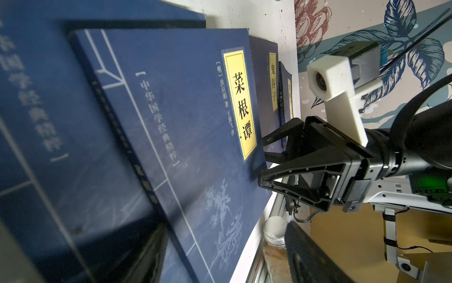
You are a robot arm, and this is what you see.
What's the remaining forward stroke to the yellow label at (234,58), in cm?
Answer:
Depth-wise, along the approach, the yellow label at (234,58) lies in front of the fingers by 9.1 centimeters.
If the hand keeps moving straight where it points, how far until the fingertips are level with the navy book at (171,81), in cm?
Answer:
The remaining forward travel before the fingers are even with the navy book at (171,81) is 3.1 centimeters.
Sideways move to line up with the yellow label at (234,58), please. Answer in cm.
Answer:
The horizontal offset in the image from the tool tip to the yellow label at (234,58) is 1.0 centimeters to the right.
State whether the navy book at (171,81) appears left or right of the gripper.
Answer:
In this image, the navy book at (171,81) sits on the gripper's left.
